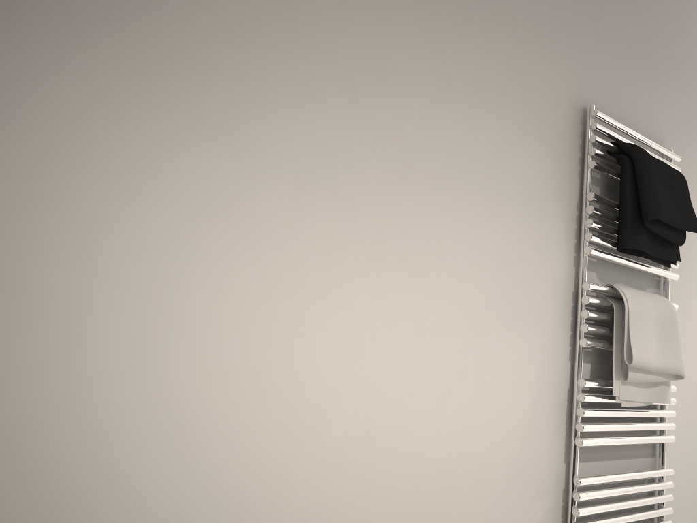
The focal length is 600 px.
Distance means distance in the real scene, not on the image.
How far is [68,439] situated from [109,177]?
354mm

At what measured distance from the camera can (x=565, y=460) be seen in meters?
1.46

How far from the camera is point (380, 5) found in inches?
46.2

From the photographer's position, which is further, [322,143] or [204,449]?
[322,143]

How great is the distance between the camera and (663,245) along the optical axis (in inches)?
64.9

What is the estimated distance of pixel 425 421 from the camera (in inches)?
46.5

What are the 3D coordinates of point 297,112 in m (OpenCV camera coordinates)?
(-0.09, -0.22, 1.04)

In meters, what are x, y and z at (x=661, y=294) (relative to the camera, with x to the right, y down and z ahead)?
(0.93, 0.16, 1.80)

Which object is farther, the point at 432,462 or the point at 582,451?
the point at 582,451

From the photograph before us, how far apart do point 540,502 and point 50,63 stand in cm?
132

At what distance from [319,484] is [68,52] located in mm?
773

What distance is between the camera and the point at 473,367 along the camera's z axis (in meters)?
1.28

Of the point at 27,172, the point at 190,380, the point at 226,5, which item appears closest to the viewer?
the point at 27,172

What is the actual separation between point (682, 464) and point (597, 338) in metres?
0.60

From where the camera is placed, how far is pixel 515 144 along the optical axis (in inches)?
55.4

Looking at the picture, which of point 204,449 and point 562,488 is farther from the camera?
point 562,488

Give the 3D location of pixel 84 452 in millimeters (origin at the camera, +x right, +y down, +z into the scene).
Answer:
(-350, 280, 801)

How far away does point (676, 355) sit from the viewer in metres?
1.60

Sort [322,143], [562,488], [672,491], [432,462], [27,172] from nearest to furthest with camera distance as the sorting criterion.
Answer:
[27,172] → [322,143] → [432,462] → [562,488] → [672,491]

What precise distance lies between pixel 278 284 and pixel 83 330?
0.31m

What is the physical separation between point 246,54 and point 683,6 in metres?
1.70

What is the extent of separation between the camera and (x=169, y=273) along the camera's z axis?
2.91ft

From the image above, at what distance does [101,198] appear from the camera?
83 cm
